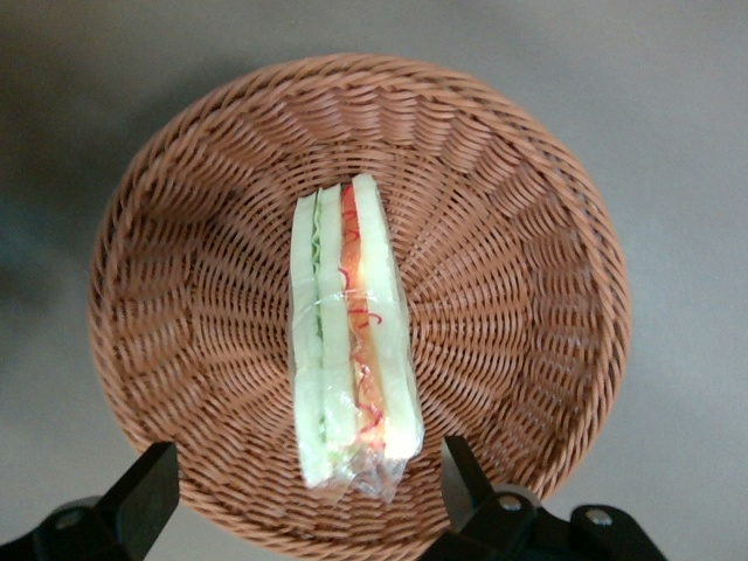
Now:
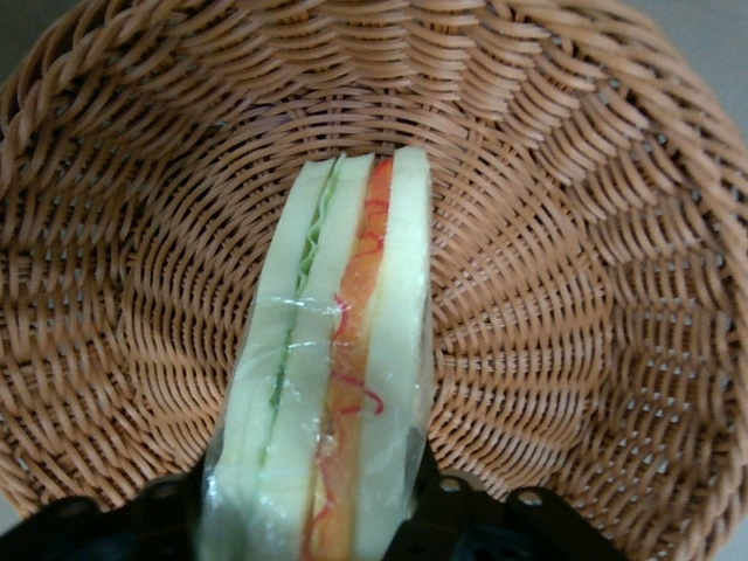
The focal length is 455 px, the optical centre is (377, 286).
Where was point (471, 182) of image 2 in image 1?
[404, 187]
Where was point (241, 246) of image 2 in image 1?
[265, 264]
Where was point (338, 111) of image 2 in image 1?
[308, 163]
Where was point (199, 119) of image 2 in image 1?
[222, 189]
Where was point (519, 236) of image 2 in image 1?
[444, 214]
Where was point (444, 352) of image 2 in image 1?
[416, 302]
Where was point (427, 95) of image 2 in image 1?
[362, 139]
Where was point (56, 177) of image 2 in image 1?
[144, 245]
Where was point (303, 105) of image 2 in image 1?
[285, 164]
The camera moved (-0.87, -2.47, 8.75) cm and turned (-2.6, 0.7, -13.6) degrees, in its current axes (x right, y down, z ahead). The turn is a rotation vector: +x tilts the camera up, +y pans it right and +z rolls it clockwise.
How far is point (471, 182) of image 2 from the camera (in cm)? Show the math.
Match in image 1: (404, 187)
Lens distortion: small
With the camera's turn undone = (404, 187) rotated by (2.6, -0.7, 13.6) degrees = (424, 174)
Shift in x = 424 - 471 = -47 px
Pixels from centre = 424 - 377 = 47 px
Depth = (focal length * move right - pixels from centre * move ahead) / shift = (455 * (-0.87) - 47 * 8.75) / (-47) = (-395.85 - 411.25) / (-47) = -807.1 / (-47) = 17.2 cm
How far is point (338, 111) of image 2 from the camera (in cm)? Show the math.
Match in image 1: (308, 163)
Lens distortion: small
With the camera's turn undone = (308, 163) rotated by (2.6, -0.7, 13.6) degrees = (335, 127)
Shift in y = 127 - 111 = 16 px
Pixels from centre = 127 - 286 = -159 px
Depth = (focal length * move down - pixels from centre * move ahead) / shift = (455 * (-2.47) - (-159) * 8.75) / 16 = (-1123.85 - (-1391.25)) / 16 = 267.4 / 16 = 16.7 cm
